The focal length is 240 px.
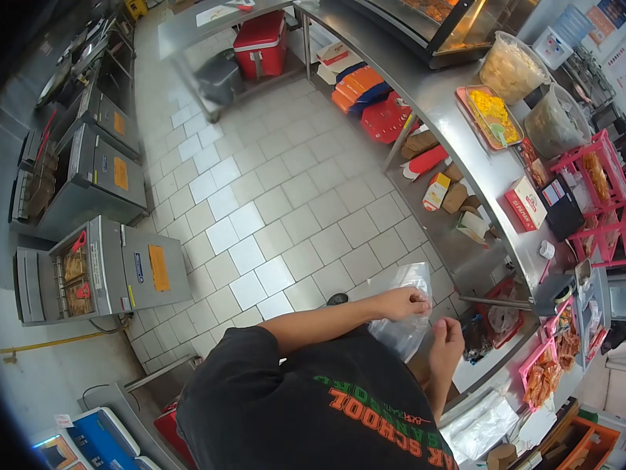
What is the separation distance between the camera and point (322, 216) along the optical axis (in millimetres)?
1459

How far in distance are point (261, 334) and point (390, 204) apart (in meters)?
1.281

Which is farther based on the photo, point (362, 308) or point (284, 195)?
point (284, 195)

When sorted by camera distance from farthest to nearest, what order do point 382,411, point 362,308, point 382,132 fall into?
point 382,132, point 362,308, point 382,411

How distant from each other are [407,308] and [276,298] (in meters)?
1.077

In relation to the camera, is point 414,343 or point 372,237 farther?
point 372,237

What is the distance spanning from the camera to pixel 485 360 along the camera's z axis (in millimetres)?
978

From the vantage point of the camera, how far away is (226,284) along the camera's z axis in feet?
4.634

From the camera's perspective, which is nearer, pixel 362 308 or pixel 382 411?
pixel 382 411

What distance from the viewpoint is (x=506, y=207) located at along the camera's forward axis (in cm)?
62.8

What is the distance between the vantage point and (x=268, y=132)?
1.525 m

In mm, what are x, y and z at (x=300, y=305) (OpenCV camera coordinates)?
(-76, 422, 1397)

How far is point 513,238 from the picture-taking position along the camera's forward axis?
23.99 inches

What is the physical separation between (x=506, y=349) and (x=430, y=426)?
48.89 inches

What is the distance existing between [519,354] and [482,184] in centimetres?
64.6

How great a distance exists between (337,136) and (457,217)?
90.3 centimetres

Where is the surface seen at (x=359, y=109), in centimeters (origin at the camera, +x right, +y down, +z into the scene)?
(26.6, -75.4, 127.9)

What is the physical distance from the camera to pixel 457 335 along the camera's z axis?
14.88 inches

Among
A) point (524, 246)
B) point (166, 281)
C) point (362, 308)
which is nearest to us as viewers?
point (362, 308)

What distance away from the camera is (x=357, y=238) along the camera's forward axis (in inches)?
55.91

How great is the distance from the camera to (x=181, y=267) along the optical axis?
129.4cm

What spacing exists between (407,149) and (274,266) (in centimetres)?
105.2

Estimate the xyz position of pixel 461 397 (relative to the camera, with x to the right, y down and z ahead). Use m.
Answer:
(0.472, 0.542, 0.540)
